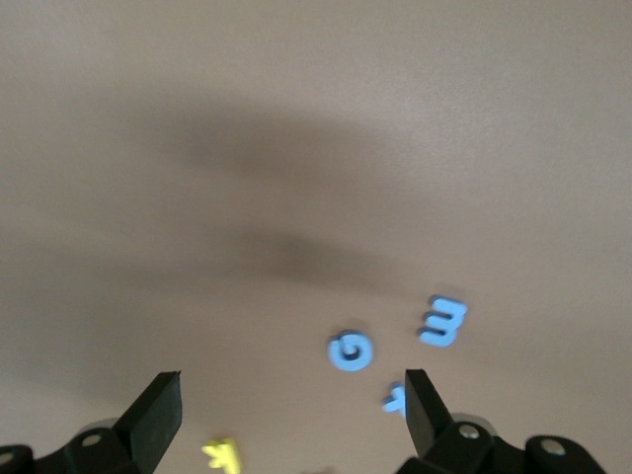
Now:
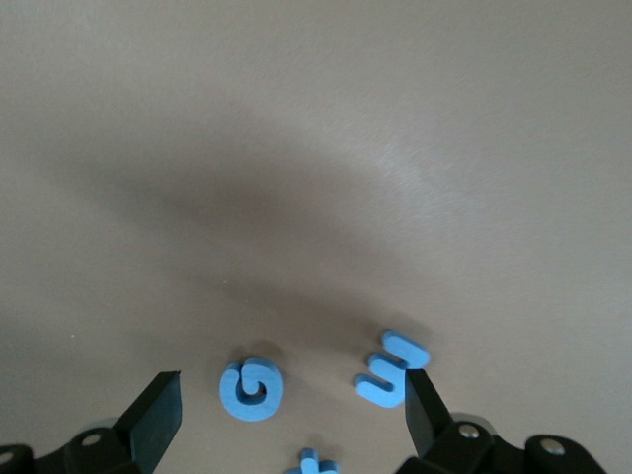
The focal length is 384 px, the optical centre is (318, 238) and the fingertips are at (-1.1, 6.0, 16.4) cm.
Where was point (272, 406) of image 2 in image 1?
[367, 358]
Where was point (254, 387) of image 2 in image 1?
[352, 349]
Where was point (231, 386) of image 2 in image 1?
[335, 351]
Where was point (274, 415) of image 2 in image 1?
[369, 363]
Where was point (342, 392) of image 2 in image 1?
[410, 341]
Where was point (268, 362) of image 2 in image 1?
[359, 331]
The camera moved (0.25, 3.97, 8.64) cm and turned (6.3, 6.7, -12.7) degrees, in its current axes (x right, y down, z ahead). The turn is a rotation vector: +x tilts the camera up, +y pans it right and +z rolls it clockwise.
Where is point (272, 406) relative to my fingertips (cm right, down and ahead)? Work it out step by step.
Same point in image 1: (367, 358)
Lens distortion: small
Corrected for the turn = (367, 358) rotated by (-6.3, -6.7, 12.7) degrees = (290, 409)
Parallax in x = 290 − 272 = 18 px
Pixels from centre = 290 − 318 = -28 px
Depth = (focal length × move right − pixels from centre × move ahead) ÷ parallax = (384 × 0.25 − (-28) × 8.64) ÷ 18 = (96 − (-241.92)) ÷ 18 = 337.92 ÷ 18 = 18.8 cm
Right of the camera = (x − centre x) × depth ÷ focal length = (272 − 318) × 18.8 ÷ 384 = -2.3 cm
Down from the camera = (y − centre y) × depth ÷ focal length = (406 − 238) × 18.8 ÷ 384 = 8.2 cm
From the fingertips = (right, down, depth) − fingertips = (-2.3, 8.2, 18.8) − (-1.1, 6.0, 16.4) = (-1.2, 2.2, 2.4) cm
Would closing now pinch that exact spot? no
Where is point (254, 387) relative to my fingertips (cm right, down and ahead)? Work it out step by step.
Same point in image 1: (352, 349)
Lens distortion: small
Corrected for the turn = (352, 349) rotated by (-6.3, -6.7, 12.7) degrees = (277, 396)
Parallax in x = 277 − 254 = 23 px
Pixels from centre = 277 − 318 = -41 px
Depth = (focal length × move right − pixels from centre × move ahead) ÷ parallax = (384 × 0.25 − (-41) × 8.64) ÷ 23 = (96 − (-354.24)) ÷ 23 = 450.24 ÷ 23 = 19.6 cm
Right of the camera = (x − centre x) × depth ÷ focal length = (254 − 318) × 19.6 ÷ 384 = -3.3 cm
Down from the camera = (y − centre y) × depth ÷ focal length = (387 − 238) × 19.6 ÷ 384 = 7.6 cm
From the fingertips = (right, down, depth) − fingertips = (-3.3, 7.6, 19.6) − (-1.1, 6.0, 16.4) = (-2.2, 1.6, 3.2) cm
Would closing now pinch that exact spot? no
